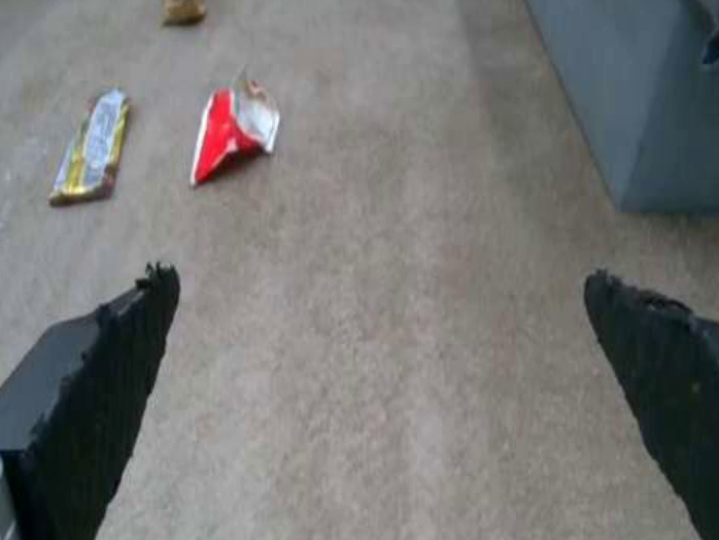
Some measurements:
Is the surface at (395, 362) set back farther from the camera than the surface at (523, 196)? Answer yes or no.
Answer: No.
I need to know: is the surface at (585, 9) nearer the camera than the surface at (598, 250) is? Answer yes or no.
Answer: No.
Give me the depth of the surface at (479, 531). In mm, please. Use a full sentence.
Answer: The surface at (479, 531) is at a depth of 361 mm.
